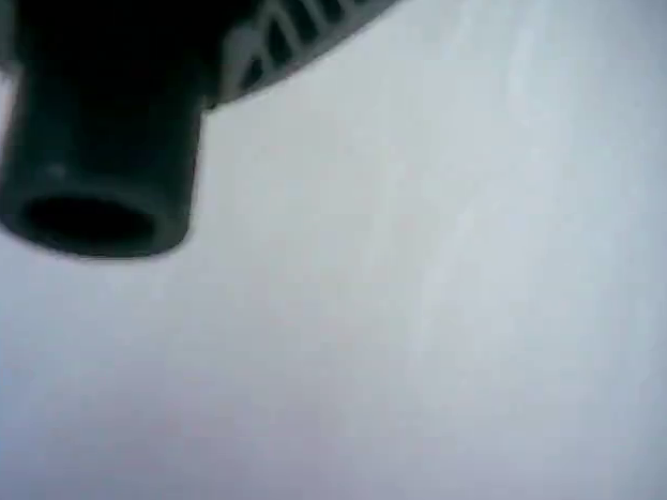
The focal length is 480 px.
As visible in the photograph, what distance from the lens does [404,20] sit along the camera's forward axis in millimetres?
215

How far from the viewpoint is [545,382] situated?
8.98 inches

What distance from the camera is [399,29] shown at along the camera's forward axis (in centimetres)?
21.6

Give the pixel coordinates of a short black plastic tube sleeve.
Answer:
[96,152]

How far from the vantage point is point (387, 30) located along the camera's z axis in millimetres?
217
